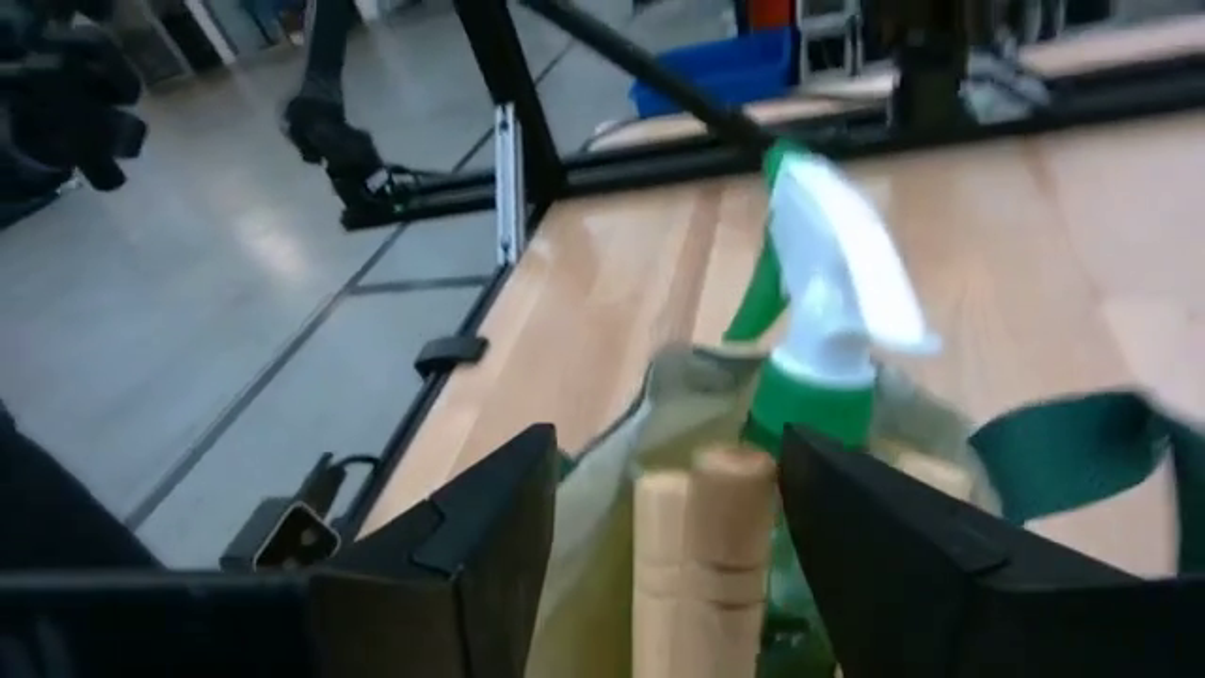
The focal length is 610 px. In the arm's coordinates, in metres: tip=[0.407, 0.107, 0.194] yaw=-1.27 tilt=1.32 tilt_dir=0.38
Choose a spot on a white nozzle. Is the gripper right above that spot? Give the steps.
White nozzle: at (872, 307)
Spot straight below the gripper: (700, 546)
Error right in the picture ≈ 0.048 m
Error up in the picture ≈ 0.032 m
Picture right, in the arm's axes = (cos(yaw), sin(yaw)) = (cos(-1.27), sin(-1.27)) = (0.296, -0.955)
Picture up, in the arm's axes = (-sin(yaw), cos(yaw)) = (0.955, 0.296)
Move = error right × picture right + error up × picture up = 0.048 × (0.296, -0.955) + 0.032 × (0.955, 0.296) = (0.045, -0.036) m
Target = tip + move = (0.407, 0.107) + (0.045, -0.036) = (0.452, 0.071) m
Length of the move = √(0.045² + (-0.036)²) = 0.058 m
Lined up (within 0.02 m)? 0.058 ≥ 0.02, so no
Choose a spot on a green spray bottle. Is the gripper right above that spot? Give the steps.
Green spray bottle: at (831, 274)
Spot straight below the gripper: (700, 546)
Error right in the picture ≈ 0.044 m
Error up in the picture ≈ 0.049 m
Picture right, in the arm's axes = (cos(yaw), sin(yaw)) = (cos(-1.27), sin(-1.27)) = (0.296, -0.955)
Picture up, in the arm's axes = (-sin(yaw), cos(yaw)) = (0.955, 0.296)
Move = error right × picture right + error up × picture up = 0.044 × (0.296, -0.955) + 0.049 × (0.955, 0.296) = (0.060, -0.028) m
Target = tip + move = (0.407, 0.107) + (0.060, -0.028) = (0.467, 0.079) m
Length of the move = √(0.060² + (-0.028)²) = 0.066 m
Lined up (within 0.02 m)? 0.066 ≥ 0.02, so no
